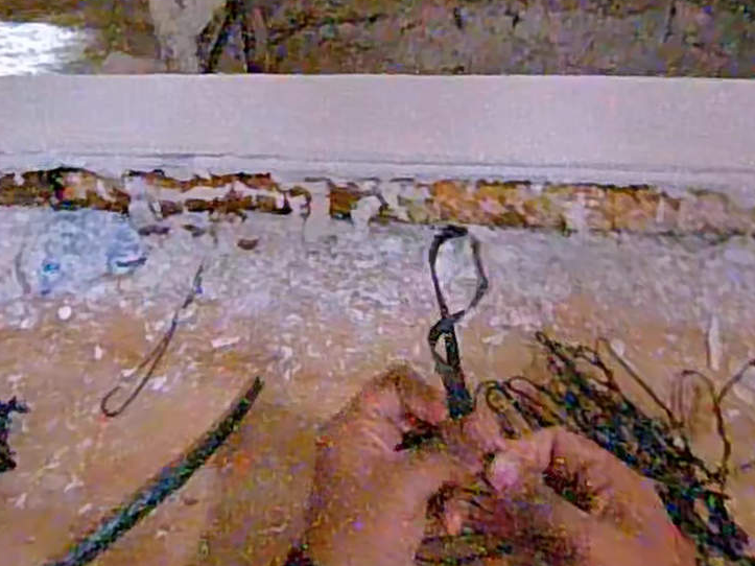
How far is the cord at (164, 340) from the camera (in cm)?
58.3
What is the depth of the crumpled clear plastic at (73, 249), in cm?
64.1
